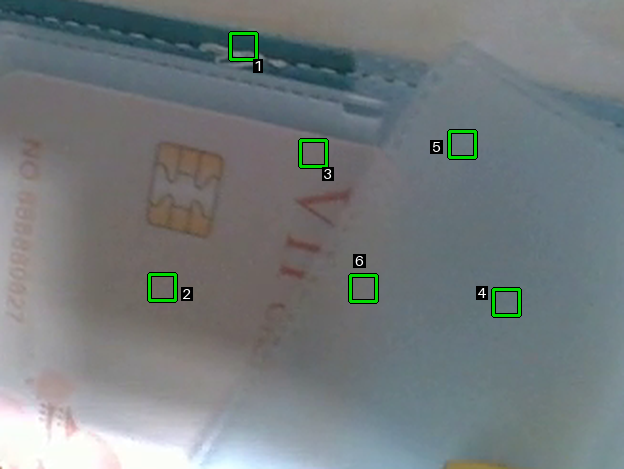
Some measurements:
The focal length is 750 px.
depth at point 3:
9.8 centimetres
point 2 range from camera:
10.3 centimetres
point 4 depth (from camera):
10.0 centimetres
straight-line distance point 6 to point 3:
1.9 centimetres
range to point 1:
9.7 centimetres
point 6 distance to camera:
10.1 centimetres
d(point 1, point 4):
4.7 centimetres
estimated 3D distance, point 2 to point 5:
4.4 centimetres
